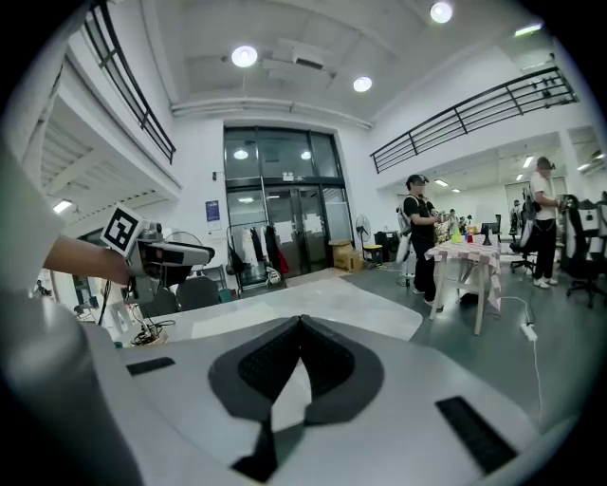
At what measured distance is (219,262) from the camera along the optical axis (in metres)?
2.773

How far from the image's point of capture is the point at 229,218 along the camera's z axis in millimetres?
3048

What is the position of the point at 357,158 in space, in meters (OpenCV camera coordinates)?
(1.754, -2.865, 4.109)

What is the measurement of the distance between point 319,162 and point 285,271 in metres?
3.367

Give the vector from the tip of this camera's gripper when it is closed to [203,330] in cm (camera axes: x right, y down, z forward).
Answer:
(-26.6, 17.7, 20.4)

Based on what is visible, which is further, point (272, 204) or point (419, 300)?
point (272, 204)

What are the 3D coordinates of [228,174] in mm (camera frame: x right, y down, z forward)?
(-1881, -1803, 3114)

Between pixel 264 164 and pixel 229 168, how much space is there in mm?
889

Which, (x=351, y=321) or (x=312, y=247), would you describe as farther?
(x=312, y=247)

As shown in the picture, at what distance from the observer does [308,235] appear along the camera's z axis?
3.798 metres

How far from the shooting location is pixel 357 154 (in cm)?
411.3

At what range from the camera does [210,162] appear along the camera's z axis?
268.3 centimetres

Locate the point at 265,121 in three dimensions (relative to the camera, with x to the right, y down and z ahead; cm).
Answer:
(-106.2, -344.4, 315.9)

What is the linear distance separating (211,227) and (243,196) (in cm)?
108.5

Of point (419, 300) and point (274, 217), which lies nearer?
point (419, 300)

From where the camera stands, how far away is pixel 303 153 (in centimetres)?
383.2

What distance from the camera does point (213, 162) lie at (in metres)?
2.716

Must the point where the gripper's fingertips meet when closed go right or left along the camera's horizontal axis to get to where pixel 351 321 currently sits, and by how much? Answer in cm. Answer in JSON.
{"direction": "right", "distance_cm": 16.1}

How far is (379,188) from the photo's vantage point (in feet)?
14.147

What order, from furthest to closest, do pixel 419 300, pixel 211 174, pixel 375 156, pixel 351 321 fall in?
pixel 375 156, pixel 211 174, pixel 419 300, pixel 351 321

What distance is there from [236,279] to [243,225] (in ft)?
4.110

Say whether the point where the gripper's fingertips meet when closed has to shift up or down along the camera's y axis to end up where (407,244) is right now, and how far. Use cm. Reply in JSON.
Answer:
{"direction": "up", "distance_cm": 8.0}

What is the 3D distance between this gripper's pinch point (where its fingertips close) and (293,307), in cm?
51.3

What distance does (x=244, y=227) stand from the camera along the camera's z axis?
3221 mm

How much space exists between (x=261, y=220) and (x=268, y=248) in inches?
34.00

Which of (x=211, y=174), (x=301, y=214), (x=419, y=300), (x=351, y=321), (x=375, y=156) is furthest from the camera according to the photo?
(x=375, y=156)

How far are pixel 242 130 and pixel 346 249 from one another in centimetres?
438.1
